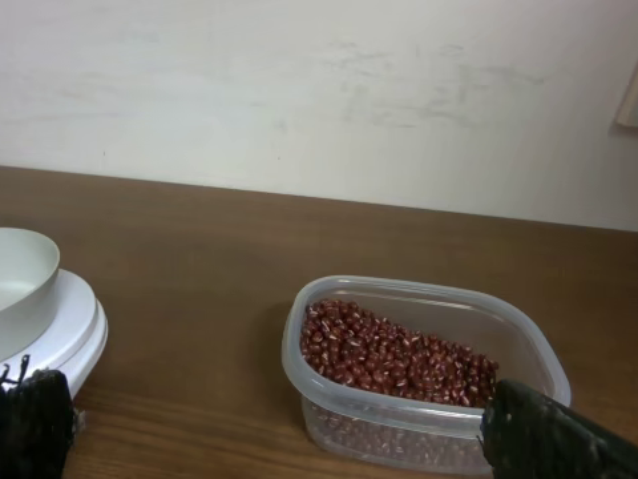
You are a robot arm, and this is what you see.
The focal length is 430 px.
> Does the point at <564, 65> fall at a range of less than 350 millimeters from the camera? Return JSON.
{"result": false}
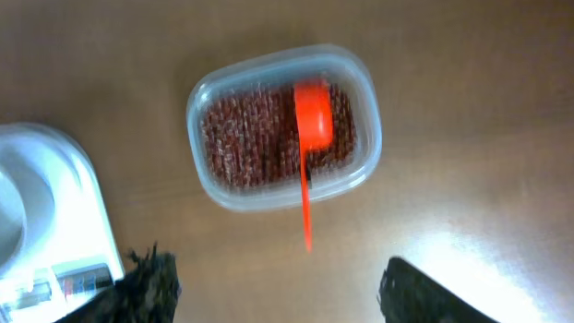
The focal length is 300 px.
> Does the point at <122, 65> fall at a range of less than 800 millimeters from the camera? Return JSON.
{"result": true}
